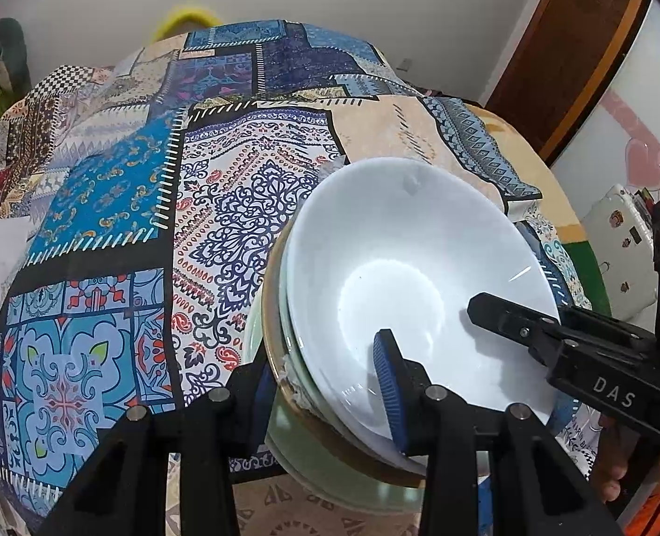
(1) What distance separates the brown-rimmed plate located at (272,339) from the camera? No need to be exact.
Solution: about 9 cm
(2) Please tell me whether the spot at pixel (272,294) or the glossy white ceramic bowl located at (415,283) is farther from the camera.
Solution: the glossy white ceramic bowl located at (415,283)
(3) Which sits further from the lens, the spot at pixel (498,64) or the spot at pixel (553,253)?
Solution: the spot at pixel (498,64)
